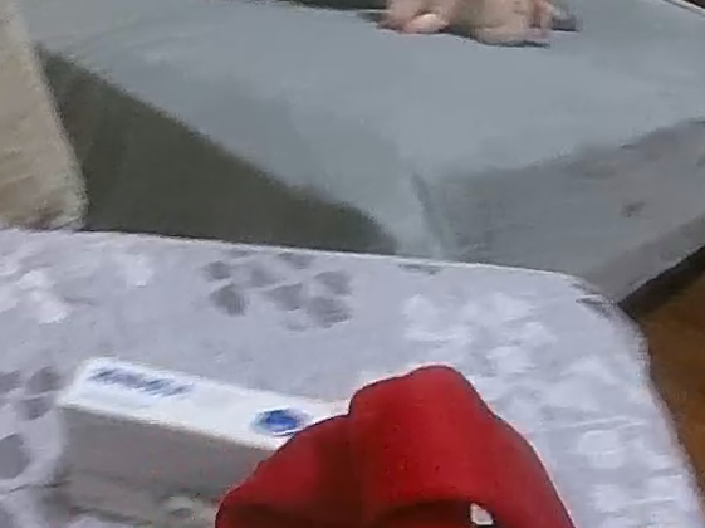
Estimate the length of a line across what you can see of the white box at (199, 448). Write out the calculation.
Physical size: about 4.5 cm
Edge pixels: (199, 495), (201, 377)
Apparent size = sqrt((201 - 199)^2 + (495 - 377)^2) = 118 px
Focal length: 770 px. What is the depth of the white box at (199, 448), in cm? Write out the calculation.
Distance = focal length * physical size / apparent size = 770 * 4.5 / 118 = 29.4 cm
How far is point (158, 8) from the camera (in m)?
1.17
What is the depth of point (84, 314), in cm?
39.3
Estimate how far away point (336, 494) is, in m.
0.11
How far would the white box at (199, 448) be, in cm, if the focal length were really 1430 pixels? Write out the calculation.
Distance = focal length * physical size / apparent size = 1430 * 4.5 / 118 = 54.5 cm
